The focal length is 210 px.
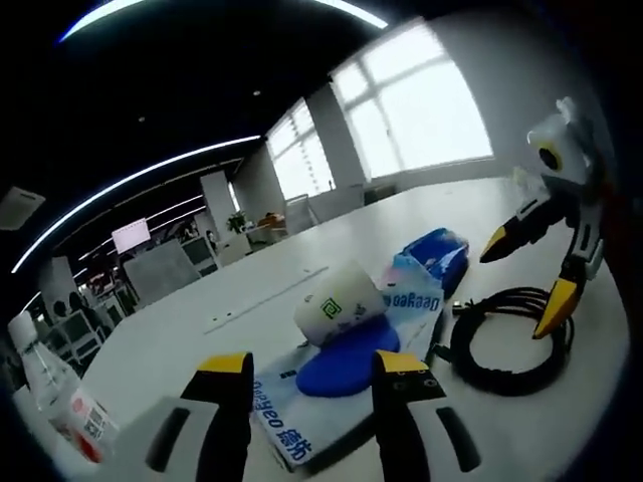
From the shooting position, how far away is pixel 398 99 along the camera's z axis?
175.5 cm

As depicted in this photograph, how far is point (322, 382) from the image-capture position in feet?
0.505

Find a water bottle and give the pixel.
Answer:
(55, 403)

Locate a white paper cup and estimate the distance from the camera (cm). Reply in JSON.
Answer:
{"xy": [337, 309], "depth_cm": 19.3}

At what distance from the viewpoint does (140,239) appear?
2.359m

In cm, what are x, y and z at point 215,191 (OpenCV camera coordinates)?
(-274.2, -174.2, 513.2)

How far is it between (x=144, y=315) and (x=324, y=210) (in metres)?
1.524

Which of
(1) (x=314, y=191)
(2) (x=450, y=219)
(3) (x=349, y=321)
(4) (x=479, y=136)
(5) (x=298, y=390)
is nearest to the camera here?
(5) (x=298, y=390)

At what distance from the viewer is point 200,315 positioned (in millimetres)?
431

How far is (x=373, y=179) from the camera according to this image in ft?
8.455

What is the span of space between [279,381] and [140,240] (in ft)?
11.185

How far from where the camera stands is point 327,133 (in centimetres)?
284.3

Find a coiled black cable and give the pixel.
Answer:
[506, 338]

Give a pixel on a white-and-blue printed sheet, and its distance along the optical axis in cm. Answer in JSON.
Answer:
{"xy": [301, 418], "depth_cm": 12.5}

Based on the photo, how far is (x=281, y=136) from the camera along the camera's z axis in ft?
12.435

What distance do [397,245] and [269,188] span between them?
490.1cm

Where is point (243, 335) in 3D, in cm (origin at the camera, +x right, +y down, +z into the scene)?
(-11.4, 12.4, 30.2)

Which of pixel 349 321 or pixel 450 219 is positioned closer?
pixel 349 321

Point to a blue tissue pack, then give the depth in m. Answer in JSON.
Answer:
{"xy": [434, 252], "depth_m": 0.279}

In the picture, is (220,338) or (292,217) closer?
(220,338)

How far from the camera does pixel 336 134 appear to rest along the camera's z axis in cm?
272.6

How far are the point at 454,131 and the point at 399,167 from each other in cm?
84.2
